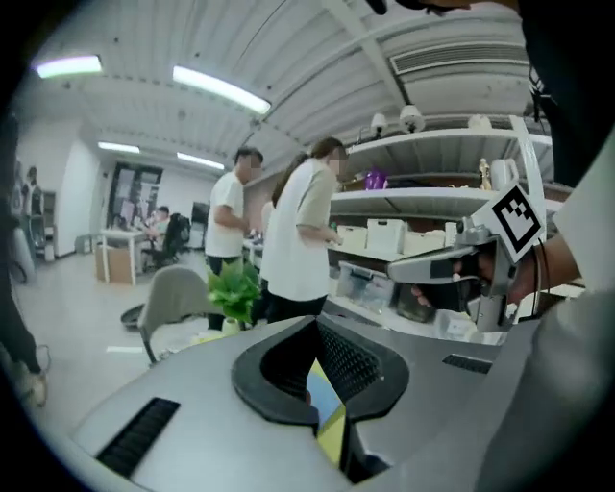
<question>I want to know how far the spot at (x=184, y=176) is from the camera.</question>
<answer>The spot at (x=184, y=176) sits about 3377 mm away.</answer>
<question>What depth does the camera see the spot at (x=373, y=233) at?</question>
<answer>Roughly 1006 mm from the viewpoint.</answer>
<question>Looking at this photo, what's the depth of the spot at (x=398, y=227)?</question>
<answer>I'd say 856 mm.</answer>
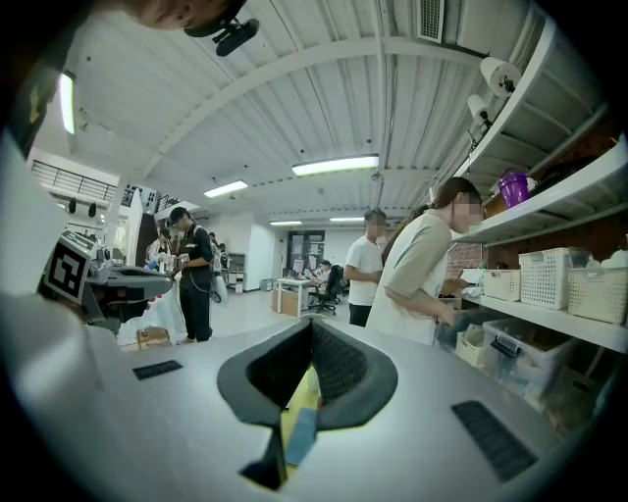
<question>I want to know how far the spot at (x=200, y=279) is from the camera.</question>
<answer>The spot at (x=200, y=279) sits about 1282 mm away.</answer>
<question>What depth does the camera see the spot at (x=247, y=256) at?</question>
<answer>Roughly 4214 mm from the viewpoint.</answer>
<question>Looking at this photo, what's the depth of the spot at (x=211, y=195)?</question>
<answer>I'd say 2669 mm.</answer>
